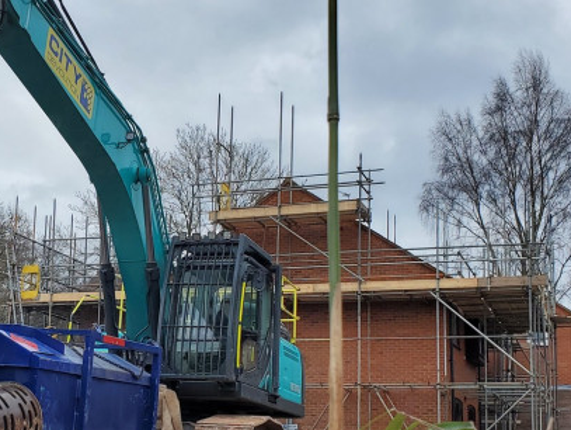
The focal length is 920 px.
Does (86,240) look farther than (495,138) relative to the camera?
No

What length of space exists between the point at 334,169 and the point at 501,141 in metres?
31.2

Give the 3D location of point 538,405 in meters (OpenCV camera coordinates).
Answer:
(5.84, 4.45, 21.86)

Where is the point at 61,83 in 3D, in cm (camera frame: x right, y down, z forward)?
(-225, -131, 916)

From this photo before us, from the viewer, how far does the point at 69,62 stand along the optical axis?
9.39 meters

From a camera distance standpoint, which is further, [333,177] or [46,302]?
[46,302]

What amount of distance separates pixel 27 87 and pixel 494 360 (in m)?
20.1

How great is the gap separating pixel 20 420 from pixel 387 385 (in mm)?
16308

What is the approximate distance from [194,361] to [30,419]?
11.9 feet

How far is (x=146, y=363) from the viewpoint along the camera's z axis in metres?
9.32

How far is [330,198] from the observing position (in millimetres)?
1039

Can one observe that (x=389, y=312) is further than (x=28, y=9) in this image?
Yes

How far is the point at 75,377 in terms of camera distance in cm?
740

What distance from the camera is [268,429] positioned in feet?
34.7

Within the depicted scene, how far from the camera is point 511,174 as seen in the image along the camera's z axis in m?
31.1

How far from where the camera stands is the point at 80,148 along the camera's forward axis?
9.92m

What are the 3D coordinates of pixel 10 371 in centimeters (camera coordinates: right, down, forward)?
(-211, 120, 683)

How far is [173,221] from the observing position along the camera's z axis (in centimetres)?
2699

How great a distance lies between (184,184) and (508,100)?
11452 mm

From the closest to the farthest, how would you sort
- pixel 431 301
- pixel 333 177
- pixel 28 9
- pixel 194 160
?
pixel 333 177 < pixel 28 9 < pixel 431 301 < pixel 194 160

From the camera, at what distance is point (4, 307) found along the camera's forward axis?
970 inches

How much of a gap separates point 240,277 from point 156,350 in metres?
1.51

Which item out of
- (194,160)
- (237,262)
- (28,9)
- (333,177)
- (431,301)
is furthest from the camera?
(194,160)
